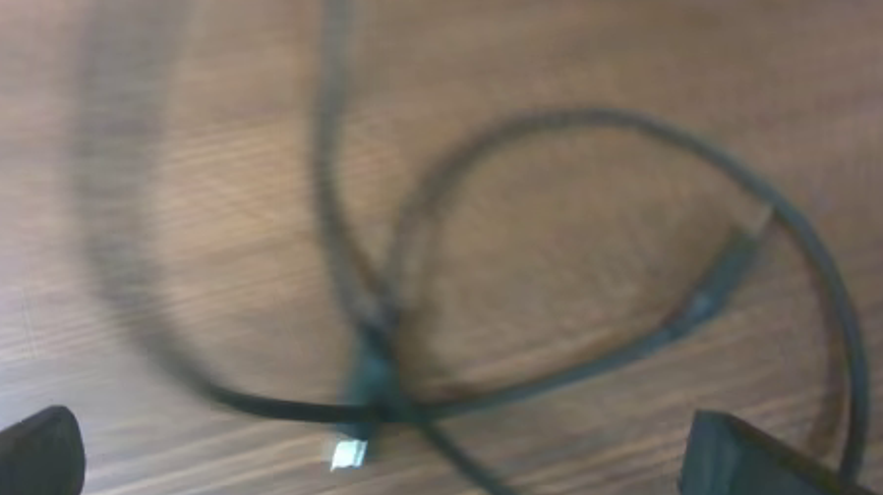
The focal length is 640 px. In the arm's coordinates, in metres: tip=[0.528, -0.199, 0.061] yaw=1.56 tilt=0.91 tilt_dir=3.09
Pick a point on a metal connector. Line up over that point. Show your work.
Metal connector: pixel (349, 448)
Spot straight below the gripper: (376, 480)
Offset right in the picture ≈ -0.007 m
Offset up in the picture ≈ 0.008 m
Picture right, in the arm's axes = (cos(yaw), sin(yaw)) = (cos(1.56), sin(1.56)) = (0.011, 1.000)
Picture up, in the arm's axes = (-sin(yaw), cos(yaw)) = (-1.000, 0.011)
Move = offset right * picture right + offset up * picture up = -0.007 * (0.011, 1.000) + 0.008 * (-1.000, 0.011) = (-0.008, -0.007) m
Goal = tip + move = (0.528, -0.199) + (-0.008, -0.007) = (0.520, -0.206) m
Length of the move = sqrt((-0.008)^2 + (-0.007)^2) = 0.011 m
Lined up before the move (within 0.02 m)? 0.011 < 0.02, so yes
